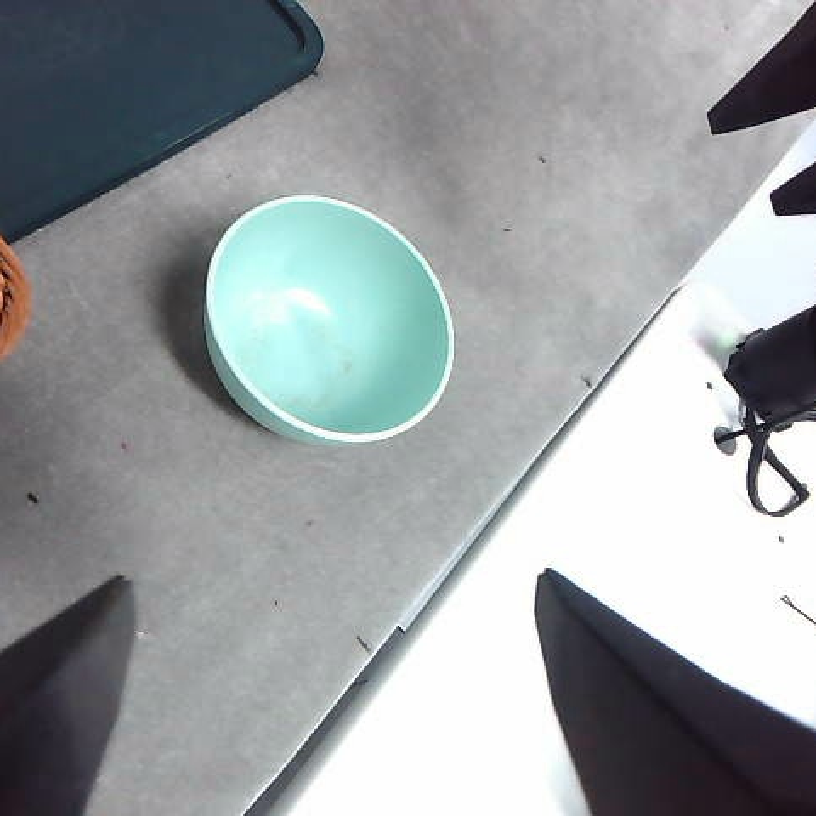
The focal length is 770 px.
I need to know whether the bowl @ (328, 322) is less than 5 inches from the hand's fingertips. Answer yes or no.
no
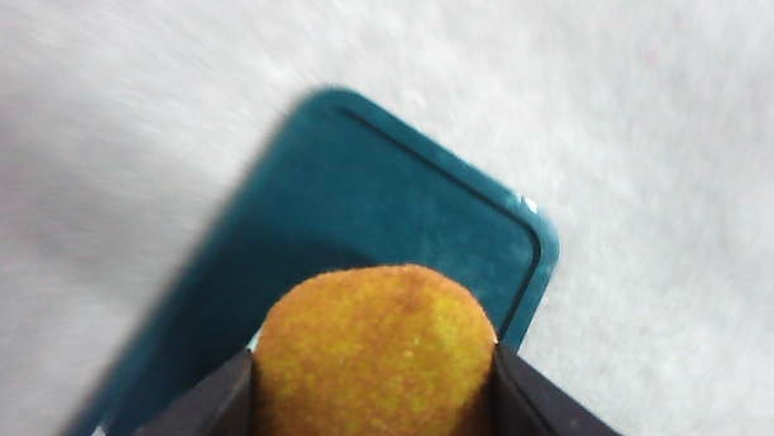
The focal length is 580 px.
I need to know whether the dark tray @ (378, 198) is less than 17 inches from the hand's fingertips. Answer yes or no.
yes
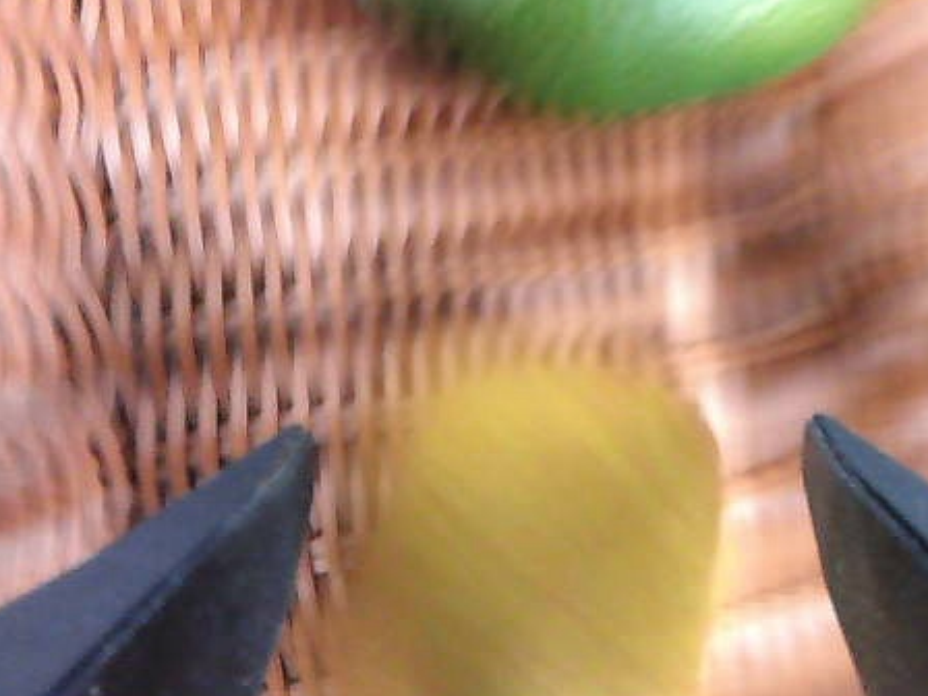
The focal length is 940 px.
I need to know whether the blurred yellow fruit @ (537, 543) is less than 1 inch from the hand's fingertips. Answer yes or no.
yes
